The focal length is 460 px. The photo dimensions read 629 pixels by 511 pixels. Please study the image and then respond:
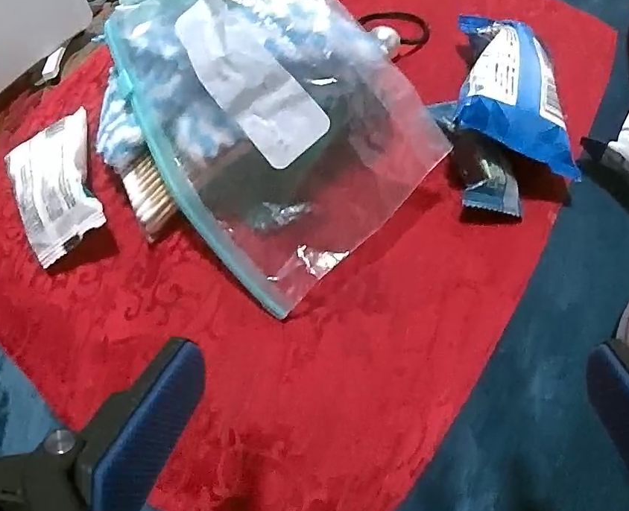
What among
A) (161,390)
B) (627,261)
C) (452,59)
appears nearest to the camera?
(161,390)

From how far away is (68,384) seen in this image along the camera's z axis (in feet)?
0.653

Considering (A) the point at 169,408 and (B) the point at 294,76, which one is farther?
(B) the point at 294,76

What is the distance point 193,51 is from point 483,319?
7.01 inches

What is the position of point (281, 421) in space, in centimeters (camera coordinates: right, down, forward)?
(-1.6, 7.0, 18.4)

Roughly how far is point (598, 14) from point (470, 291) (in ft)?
0.952

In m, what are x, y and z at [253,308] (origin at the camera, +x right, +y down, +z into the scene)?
(-0.028, 0.024, 0.208)

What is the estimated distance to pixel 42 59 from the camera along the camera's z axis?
1119mm

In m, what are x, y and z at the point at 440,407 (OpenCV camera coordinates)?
(0.051, 0.065, 0.179)

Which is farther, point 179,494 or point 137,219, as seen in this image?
point 137,219

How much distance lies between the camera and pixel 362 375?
190 mm

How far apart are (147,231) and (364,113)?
124mm

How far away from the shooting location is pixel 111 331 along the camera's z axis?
20.9 cm

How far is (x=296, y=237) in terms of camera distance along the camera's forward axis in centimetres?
19.7

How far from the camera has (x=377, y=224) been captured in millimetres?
199

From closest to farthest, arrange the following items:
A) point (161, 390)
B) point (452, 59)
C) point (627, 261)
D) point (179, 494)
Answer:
point (161, 390)
point (179, 494)
point (627, 261)
point (452, 59)

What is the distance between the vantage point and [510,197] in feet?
0.701

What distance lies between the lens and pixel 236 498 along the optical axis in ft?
0.562

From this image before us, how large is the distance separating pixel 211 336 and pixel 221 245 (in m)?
0.042

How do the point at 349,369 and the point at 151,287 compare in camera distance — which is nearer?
the point at 349,369

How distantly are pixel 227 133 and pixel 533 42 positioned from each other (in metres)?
0.186

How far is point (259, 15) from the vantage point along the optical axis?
6.70 inches

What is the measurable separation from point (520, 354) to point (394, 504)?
87 millimetres
